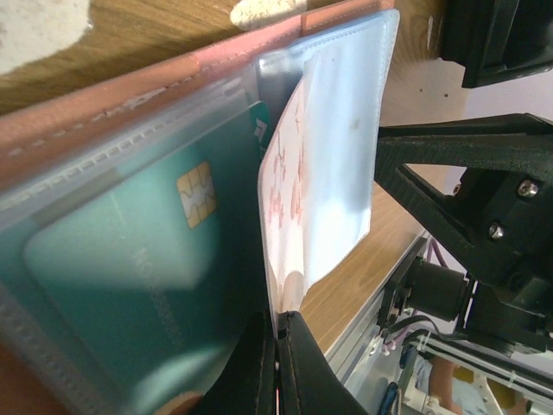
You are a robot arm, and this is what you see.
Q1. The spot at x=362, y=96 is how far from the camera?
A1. 11.9 cm.

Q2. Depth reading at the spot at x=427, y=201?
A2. 15.0 cm.

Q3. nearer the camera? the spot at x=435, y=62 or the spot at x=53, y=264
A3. The spot at x=53, y=264.

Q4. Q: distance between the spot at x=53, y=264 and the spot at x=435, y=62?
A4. 29.6 cm.

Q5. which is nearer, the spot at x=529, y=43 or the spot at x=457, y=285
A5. The spot at x=529, y=43.

